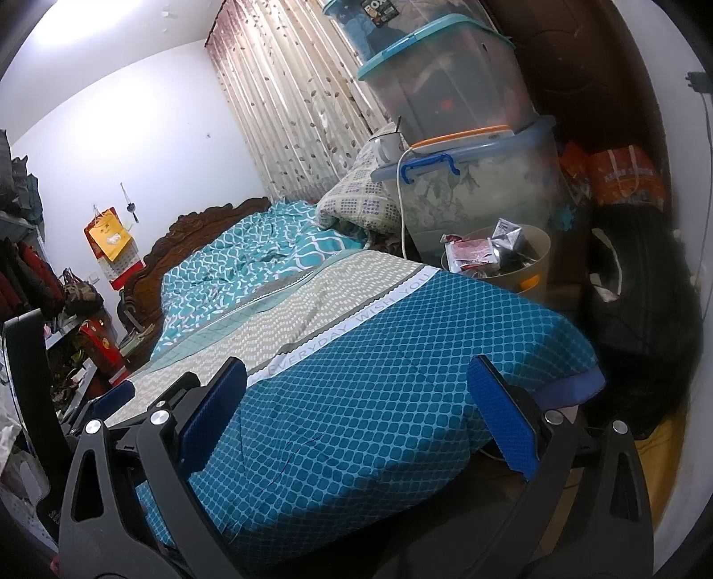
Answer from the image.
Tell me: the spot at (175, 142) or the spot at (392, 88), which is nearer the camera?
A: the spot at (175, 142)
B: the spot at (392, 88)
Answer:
B: the spot at (392, 88)
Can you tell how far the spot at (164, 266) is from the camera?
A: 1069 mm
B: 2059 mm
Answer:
B: 2059 mm
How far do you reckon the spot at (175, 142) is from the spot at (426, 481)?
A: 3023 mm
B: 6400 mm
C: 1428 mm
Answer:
A: 3023 mm
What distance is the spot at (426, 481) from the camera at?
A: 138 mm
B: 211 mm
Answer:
B: 211 mm
